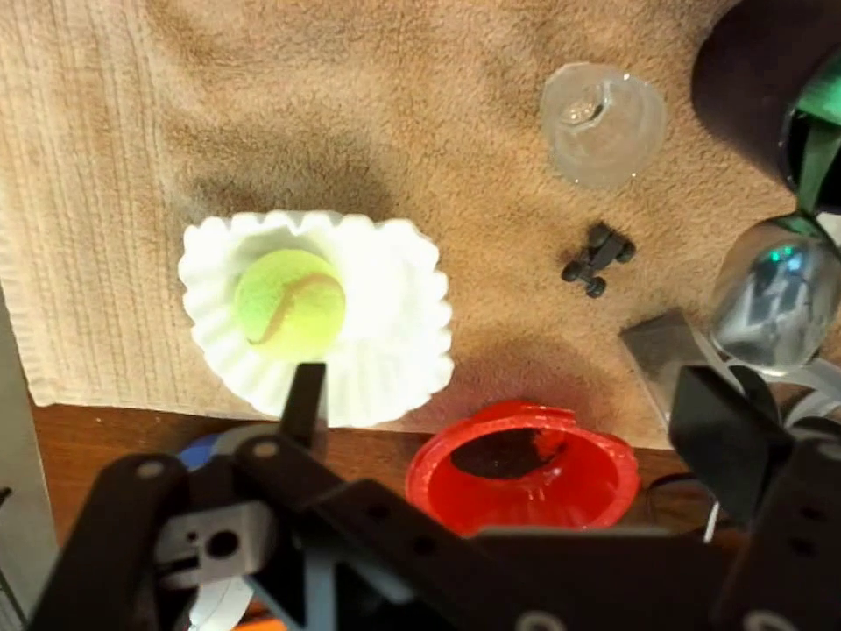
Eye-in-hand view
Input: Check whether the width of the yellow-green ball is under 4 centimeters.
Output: Nope
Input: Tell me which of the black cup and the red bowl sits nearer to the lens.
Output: black cup
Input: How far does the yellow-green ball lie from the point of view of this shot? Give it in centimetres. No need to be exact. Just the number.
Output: 34
